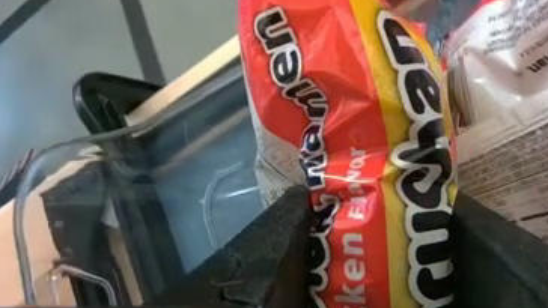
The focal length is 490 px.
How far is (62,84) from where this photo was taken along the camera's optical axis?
5.477 ft

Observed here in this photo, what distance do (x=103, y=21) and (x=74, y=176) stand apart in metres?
1.393

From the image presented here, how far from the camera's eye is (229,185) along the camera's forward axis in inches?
11.63

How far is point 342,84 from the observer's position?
0.301 ft

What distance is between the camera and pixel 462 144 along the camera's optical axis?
0.444 feet

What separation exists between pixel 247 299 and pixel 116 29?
1.616 meters

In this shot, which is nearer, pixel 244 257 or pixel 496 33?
pixel 244 257

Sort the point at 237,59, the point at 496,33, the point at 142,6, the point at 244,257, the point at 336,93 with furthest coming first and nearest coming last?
the point at 142,6 > the point at 237,59 > the point at 496,33 > the point at 336,93 > the point at 244,257

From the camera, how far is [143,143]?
0.313 m

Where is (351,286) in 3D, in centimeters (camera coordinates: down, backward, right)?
(2.4, -8.8, 1.4)

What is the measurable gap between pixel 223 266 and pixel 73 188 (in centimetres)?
28.2

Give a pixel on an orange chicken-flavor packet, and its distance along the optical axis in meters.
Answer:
(348, 134), 0.093 meters

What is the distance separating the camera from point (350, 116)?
91mm

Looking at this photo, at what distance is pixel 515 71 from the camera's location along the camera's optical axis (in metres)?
0.122

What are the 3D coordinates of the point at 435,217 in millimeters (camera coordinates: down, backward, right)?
(12, -88, 30)

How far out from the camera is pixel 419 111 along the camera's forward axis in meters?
0.089

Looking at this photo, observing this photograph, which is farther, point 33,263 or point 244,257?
point 33,263

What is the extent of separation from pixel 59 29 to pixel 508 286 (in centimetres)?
184.7
